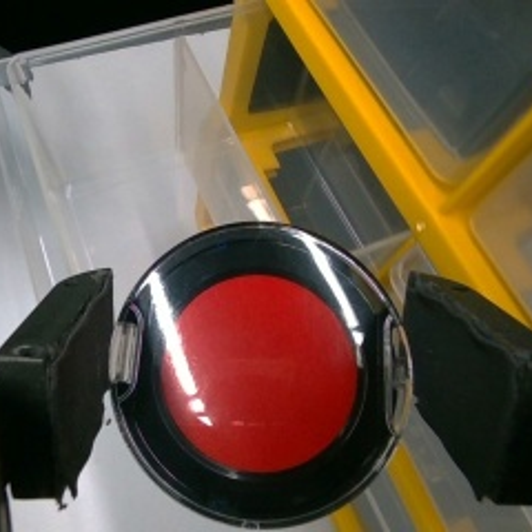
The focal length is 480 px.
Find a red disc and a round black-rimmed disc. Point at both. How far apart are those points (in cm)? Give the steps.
Red disc: pixel (260, 357), depth ≈ 8.4 cm
Round black-rimmed disc: pixel (251, 400), depth ≈ 8.2 cm
Difference in the image plane ≈ 0.7 cm
Depth difference = 8.4 − 8.2 = 0.2 cm
Straight-line distance = √(difference in the image plane² + depth difference²) = √(0.7² + 0.2²) = 0.7 cm
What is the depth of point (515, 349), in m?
0.068
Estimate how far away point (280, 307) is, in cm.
8.6
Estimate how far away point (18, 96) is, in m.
0.183
